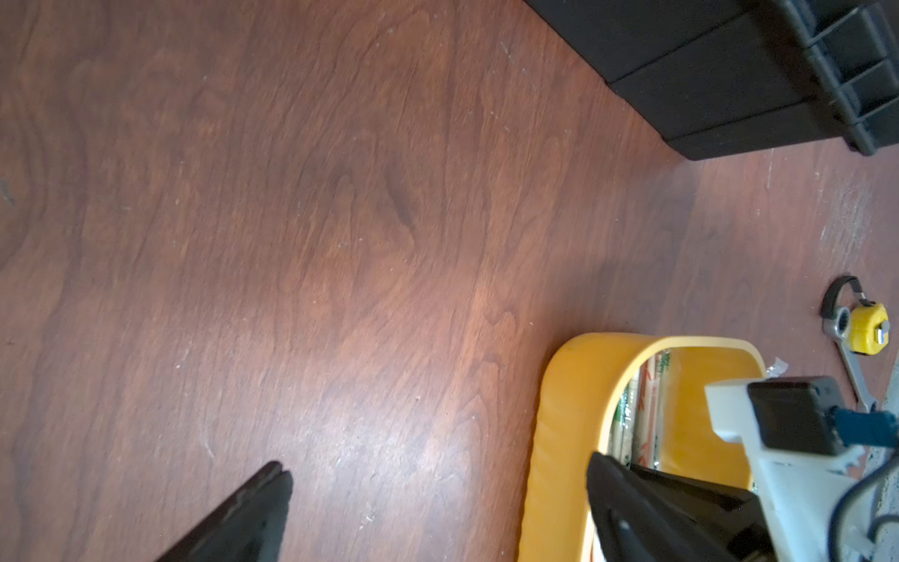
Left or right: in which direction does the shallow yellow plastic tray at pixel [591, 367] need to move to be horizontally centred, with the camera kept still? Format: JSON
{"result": "left"}
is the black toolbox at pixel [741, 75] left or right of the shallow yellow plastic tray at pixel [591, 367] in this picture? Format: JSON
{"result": "right"}
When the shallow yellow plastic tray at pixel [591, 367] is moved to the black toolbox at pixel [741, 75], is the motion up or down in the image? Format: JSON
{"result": "up"}
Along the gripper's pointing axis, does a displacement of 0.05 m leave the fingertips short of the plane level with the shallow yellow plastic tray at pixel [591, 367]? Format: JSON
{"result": true}
